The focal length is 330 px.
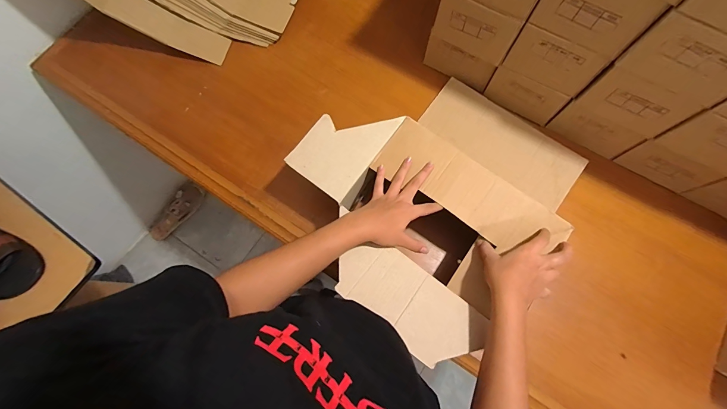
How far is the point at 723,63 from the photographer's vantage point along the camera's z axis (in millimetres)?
413

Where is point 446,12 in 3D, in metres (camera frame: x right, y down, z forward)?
(0.141, -0.326, 0.564)

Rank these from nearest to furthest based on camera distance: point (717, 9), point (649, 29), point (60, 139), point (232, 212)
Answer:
point (717, 9) < point (649, 29) < point (60, 139) < point (232, 212)

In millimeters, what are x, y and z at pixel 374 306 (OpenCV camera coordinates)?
(15, 135, 439)

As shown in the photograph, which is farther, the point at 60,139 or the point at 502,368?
the point at 60,139

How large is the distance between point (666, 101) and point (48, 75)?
1.18 m

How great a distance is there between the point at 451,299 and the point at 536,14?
0.44m

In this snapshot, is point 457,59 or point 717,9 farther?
point 457,59

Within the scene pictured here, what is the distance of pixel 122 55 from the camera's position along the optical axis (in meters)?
0.72

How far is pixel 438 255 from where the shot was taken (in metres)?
0.60

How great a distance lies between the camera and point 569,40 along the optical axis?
503mm

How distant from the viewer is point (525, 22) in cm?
51.3

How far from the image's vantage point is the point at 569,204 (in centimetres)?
62.5

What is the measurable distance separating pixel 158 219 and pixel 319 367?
139.3 centimetres

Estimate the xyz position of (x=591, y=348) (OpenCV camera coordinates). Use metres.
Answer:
(0.385, 0.243, 0.562)

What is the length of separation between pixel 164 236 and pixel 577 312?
140.7 centimetres

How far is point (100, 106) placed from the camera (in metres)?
0.72

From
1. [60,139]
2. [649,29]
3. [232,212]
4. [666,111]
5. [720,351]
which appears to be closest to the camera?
[649,29]

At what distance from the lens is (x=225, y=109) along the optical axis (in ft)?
2.23

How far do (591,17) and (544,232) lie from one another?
12.05 inches

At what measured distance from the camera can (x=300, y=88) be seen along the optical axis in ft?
2.29

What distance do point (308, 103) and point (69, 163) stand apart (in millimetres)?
723

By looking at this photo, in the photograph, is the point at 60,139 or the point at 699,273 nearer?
the point at 699,273
